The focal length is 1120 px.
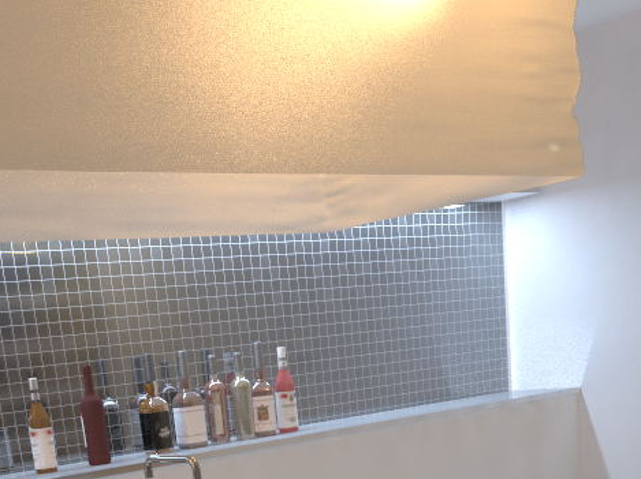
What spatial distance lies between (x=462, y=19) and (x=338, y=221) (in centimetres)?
48

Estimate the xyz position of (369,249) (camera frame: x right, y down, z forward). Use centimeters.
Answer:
(11, 3, 285)

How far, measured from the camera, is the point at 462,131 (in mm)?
1321

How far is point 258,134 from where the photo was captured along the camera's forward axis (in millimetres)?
1131

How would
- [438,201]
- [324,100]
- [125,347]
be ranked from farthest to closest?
[125,347] > [438,201] > [324,100]

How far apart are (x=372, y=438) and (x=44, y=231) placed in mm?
1206

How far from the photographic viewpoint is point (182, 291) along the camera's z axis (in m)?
2.47

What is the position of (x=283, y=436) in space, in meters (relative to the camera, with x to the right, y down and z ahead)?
(-0.07, 0.38, 2.38)

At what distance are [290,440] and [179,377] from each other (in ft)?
0.84

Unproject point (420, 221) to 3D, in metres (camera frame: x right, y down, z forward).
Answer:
(0.24, -0.03, 2.97)

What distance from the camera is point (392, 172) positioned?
1.25 meters

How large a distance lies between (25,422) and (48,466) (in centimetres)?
14

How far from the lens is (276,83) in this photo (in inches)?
45.4

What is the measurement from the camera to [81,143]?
100 cm

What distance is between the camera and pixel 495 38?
137cm

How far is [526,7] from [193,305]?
1224 mm

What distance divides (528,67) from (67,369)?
1177 millimetres

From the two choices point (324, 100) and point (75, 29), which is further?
point (324, 100)

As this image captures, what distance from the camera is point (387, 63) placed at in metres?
1.26

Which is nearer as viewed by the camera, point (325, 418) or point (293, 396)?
point (293, 396)

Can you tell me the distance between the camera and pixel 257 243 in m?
2.62

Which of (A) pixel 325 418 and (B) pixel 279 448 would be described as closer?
(B) pixel 279 448

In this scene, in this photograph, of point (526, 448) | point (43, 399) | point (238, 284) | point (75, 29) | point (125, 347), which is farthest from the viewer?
point (526, 448)
